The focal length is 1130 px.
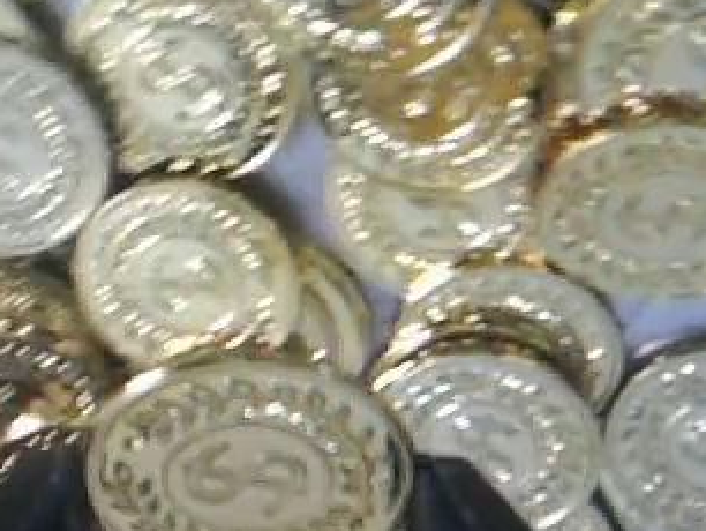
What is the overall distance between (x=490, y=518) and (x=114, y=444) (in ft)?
0.13

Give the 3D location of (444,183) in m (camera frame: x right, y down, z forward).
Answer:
(0.012, -0.011, 0.152)

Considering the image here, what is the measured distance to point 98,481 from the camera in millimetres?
116

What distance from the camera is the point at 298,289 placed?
0.16 metres

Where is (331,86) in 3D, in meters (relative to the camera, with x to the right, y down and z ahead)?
(-0.003, -0.024, 0.150)

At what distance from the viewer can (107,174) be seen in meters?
0.16

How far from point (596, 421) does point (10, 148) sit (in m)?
0.09

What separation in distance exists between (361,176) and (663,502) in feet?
0.22

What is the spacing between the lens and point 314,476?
0.12 meters

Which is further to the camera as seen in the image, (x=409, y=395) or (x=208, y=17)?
(x=409, y=395)

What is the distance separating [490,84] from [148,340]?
0.06 metres

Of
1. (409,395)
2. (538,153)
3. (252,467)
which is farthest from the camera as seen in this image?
(409,395)

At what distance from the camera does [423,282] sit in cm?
16.0

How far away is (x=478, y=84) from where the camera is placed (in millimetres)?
145

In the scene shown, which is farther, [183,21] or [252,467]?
[183,21]

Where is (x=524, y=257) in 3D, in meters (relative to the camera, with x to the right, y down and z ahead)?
(0.023, -0.001, 0.156)

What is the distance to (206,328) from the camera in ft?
0.55

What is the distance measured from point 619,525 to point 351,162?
0.234ft

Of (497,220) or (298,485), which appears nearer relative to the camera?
(298,485)

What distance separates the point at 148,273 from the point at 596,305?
0.206 ft

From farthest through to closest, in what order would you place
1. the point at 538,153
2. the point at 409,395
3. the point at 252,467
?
the point at 409,395 > the point at 538,153 > the point at 252,467

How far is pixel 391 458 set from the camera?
0.12 m

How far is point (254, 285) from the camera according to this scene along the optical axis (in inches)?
6.41
